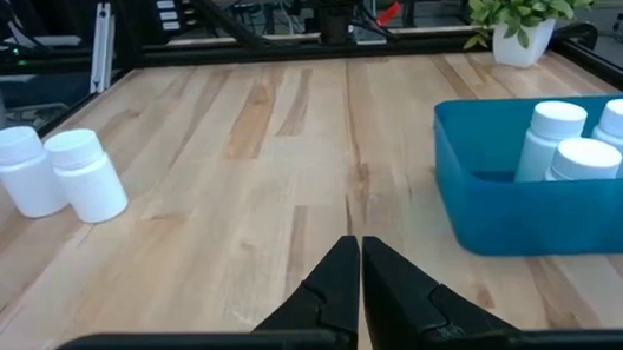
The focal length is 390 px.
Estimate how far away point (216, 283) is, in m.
0.265
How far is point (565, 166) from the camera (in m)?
0.241
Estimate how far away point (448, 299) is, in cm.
6.8
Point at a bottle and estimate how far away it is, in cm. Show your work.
Position in the image: (14, 150)
Opposite edges: (4, 129), (45, 214)
Size in the image = sqrt((45 - 4)^2 + (214 - 129)^2) = 94 px
Real size ≈ 7.6 cm
Depth = focal length * real size / size in the image = 390 * 7.6 / 94 = 31.5 cm
